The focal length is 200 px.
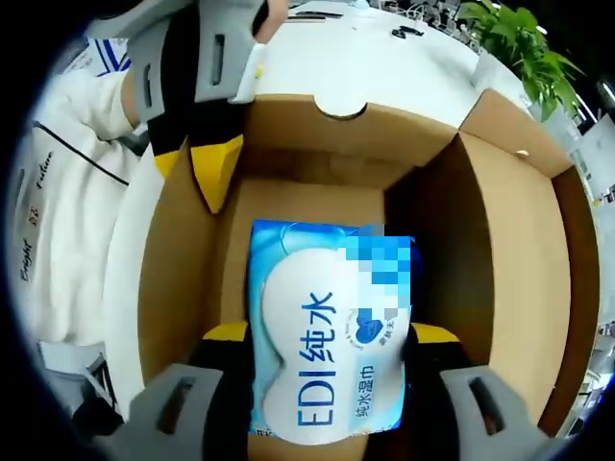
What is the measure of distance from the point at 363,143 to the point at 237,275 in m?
0.129

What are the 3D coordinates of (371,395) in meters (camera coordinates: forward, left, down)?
(0.077, -0.024, 0.082)

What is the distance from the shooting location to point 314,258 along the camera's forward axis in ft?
0.306

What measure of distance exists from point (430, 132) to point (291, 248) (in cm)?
10.3

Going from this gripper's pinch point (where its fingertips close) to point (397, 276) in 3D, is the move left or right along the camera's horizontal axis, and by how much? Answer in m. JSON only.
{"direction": "right", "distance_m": 0.025}

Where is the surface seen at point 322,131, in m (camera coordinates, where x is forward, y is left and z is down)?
(0.107, 0.001, -0.060)

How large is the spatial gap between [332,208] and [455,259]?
0.340ft

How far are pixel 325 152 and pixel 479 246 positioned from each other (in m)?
0.109

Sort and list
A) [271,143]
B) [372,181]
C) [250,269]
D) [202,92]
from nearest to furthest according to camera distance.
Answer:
1. [202,92]
2. [250,269]
3. [271,143]
4. [372,181]

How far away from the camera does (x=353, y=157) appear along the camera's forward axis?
0.424 ft

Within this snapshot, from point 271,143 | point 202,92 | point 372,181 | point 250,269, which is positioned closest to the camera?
point 202,92

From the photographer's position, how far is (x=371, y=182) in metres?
0.162

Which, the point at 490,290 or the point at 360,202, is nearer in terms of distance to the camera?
the point at 490,290

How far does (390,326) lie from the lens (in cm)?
8.8

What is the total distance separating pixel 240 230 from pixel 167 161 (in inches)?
3.36

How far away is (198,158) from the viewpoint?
0.080 m

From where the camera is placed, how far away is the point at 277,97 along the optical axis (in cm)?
8.6

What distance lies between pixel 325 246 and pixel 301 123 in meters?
0.070

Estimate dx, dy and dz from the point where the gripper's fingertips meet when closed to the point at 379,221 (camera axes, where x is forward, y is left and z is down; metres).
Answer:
(0.040, -0.035, -0.066)

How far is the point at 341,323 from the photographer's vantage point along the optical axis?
0.281 feet

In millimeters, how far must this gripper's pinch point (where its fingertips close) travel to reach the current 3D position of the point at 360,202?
95

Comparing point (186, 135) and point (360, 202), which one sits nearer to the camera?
point (186, 135)

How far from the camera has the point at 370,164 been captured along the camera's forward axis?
0.135 metres

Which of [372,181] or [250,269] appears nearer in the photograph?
[250,269]

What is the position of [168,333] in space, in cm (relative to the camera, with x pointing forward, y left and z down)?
(6.9, 7.8, 5.0)

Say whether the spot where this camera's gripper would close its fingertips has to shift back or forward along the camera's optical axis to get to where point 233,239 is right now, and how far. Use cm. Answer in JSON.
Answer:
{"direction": "forward", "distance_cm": 2.3}

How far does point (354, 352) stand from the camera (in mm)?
82
